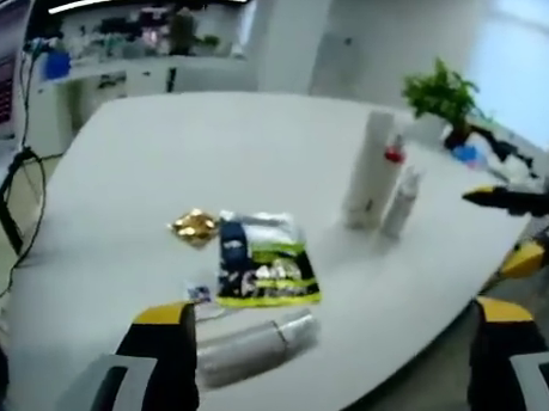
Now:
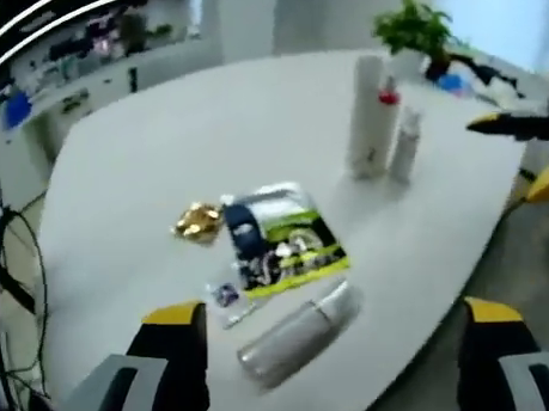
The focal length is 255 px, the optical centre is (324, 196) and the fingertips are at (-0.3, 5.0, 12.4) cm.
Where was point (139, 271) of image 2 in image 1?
[129, 252]
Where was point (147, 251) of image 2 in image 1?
[142, 237]
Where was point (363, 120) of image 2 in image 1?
[365, 172]
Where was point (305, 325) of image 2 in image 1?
[263, 340]
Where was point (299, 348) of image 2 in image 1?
[254, 358]
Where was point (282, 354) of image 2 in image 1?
[237, 359]
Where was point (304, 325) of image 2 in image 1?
[262, 341]
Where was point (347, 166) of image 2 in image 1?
[343, 213]
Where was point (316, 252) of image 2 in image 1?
[292, 282]
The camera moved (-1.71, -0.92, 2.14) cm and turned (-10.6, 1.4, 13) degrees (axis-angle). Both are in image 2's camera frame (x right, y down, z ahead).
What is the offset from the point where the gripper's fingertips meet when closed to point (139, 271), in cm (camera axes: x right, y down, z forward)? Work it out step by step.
Match in image 1: (129, 252)
Lens distortion: too large to triangulate
Depth by eye ≈ 23.2 cm
Right of the camera ≈ -21.9 cm
Down from the camera ≈ 9.0 cm
Offset = (right, down, depth) - fingertips = (-21.9, 9.0, 23.2) - (-0.3, 5.0, 12.4) = (-21.6, 4.0, 10.8) cm
Between the fingers? no
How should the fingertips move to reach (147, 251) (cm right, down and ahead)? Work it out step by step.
Match in image 1: (142, 237)
Lens distortion: too large to triangulate
Depth by eye ≈ 25.5 cm
Right of the camera ≈ -22.0 cm
Down from the camera ≈ 6.9 cm
Offset = (right, down, depth) - fingertips = (-22.0, 6.9, 25.5) - (-0.3, 5.0, 12.4) = (-21.7, 1.9, 13.1) cm
Between the fingers? no
